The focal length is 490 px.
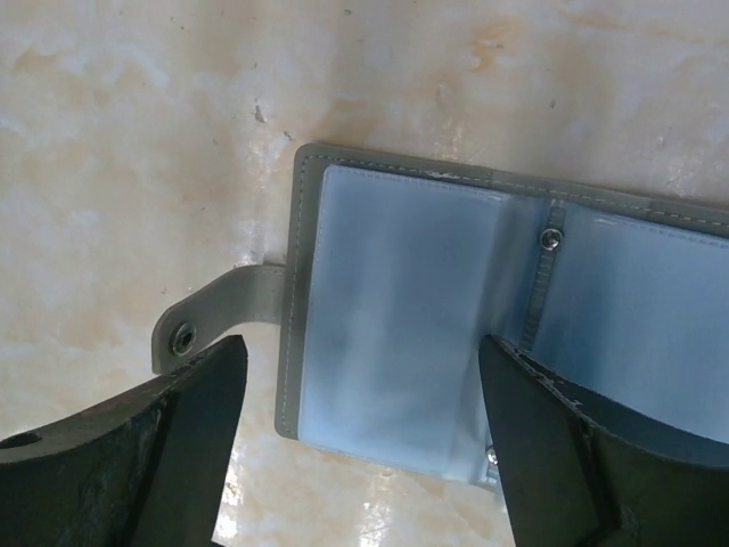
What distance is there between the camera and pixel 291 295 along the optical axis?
163 millimetres

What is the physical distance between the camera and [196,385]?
104 mm

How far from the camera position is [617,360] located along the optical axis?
134 mm

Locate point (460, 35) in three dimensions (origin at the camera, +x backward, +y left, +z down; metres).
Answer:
(-0.133, -0.026, -0.065)

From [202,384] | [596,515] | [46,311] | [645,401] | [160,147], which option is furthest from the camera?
[46,311]

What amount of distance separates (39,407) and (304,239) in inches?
6.13

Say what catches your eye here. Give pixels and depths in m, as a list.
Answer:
- card holder (406, 296): 0.146 m

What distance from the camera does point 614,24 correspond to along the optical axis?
12.2 cm

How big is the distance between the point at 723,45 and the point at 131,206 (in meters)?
0.184

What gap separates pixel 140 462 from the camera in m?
0.080

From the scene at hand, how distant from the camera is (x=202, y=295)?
0.143 meters

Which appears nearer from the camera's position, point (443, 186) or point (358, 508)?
point (443, 186)

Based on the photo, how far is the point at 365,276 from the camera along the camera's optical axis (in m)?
0.148

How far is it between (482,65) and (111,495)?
0.128 metres

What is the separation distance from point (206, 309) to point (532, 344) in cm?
9.6

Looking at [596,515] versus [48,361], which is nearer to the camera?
[596,515]

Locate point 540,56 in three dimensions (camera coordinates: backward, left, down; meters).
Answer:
(-0.129, -0.047, -0.057)

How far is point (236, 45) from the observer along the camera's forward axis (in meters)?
0.151
